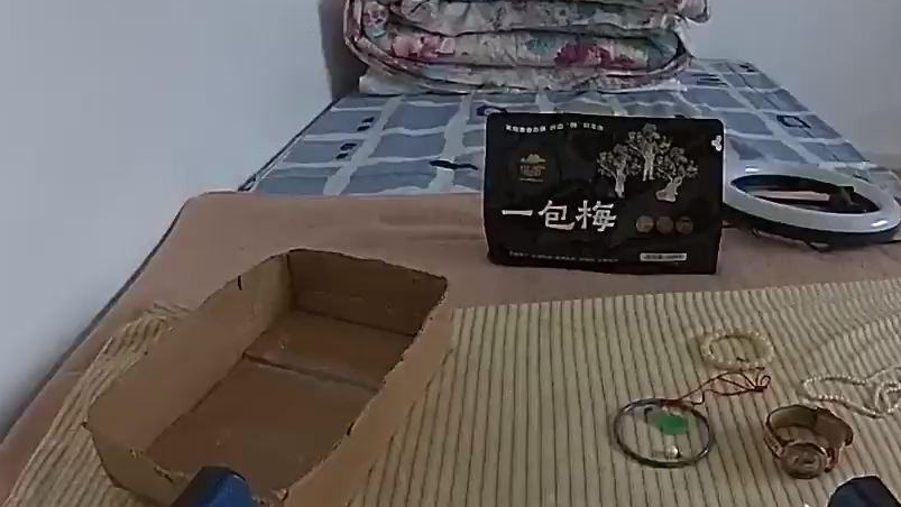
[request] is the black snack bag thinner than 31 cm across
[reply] yes
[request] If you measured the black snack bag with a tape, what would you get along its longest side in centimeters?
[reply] 23.4 cm
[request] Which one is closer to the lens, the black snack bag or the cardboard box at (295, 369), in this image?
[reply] the cardboard box
